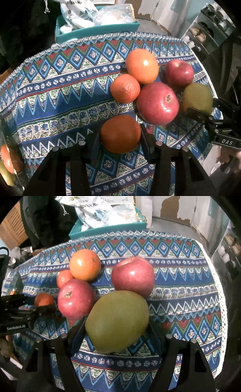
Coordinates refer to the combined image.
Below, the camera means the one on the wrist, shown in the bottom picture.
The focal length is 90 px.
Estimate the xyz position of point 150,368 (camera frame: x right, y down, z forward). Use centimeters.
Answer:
(5.5, 12.3, 11.0)

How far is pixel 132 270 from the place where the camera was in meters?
0.121

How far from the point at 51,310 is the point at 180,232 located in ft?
4.683

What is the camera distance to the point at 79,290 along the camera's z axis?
0.441 feet

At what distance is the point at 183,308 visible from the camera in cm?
14.2

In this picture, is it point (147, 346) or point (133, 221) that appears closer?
point (147, 346)

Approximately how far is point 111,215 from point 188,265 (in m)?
0.377

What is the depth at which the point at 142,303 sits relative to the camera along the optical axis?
0.097 metres

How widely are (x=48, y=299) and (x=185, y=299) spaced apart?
27.1 centimetres

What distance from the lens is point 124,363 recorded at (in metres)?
0.120

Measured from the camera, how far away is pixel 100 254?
0.729 feet

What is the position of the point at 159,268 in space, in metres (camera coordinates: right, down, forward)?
(0.095, -0.056, 0.188)

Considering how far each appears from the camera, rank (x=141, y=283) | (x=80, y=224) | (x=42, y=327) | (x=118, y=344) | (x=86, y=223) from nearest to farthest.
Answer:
(x=118, y=344) < (x=141, y=283) < (x=42, y=327) < (x=86, y=223) < (x=80, y=224)

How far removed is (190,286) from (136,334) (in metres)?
0.166

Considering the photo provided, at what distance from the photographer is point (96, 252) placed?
224 millimetres

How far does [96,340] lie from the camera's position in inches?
3.23

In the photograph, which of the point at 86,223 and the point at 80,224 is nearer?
the point at 86,223
